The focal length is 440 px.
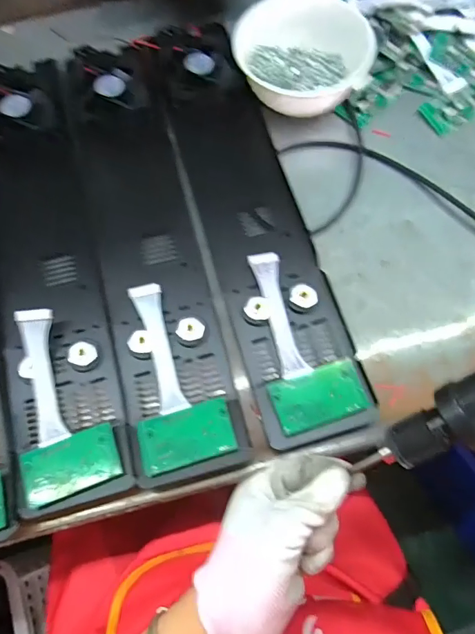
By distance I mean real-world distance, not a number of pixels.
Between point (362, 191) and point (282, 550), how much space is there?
0.348 m

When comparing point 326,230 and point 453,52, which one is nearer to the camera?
point 326,230

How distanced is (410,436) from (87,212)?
1.199ft

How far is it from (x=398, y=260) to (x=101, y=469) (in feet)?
1.086

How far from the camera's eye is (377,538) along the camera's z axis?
494 millimetres

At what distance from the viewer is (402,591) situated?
43.8 centimetres

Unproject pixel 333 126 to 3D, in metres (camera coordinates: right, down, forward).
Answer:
(0.105, -0.209, 0.480)

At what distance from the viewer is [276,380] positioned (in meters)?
0.376

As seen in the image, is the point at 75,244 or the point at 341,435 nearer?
the point at 341,435

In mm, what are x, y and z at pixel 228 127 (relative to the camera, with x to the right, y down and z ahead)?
(-10, -206, 477)

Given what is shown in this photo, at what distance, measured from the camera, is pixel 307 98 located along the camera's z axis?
0.465 metres

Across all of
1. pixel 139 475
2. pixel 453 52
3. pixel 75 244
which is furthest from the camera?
pixel 453 52

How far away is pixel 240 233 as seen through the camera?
1.394 ft

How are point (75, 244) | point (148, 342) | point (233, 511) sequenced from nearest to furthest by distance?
point (233, 511)
point (148, 342)
point (75, 244)

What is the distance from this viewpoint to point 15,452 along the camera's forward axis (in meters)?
0.368

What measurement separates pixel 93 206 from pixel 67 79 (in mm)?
163

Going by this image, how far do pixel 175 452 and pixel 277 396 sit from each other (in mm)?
95

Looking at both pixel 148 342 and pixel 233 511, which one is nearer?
pixel 233 511

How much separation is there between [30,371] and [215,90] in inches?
14.06

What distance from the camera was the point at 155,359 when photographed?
388 mm

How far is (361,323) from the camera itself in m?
0.418

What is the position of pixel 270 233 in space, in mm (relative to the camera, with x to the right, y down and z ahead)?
(32, -82, 425)

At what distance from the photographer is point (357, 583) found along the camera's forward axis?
1.431ft
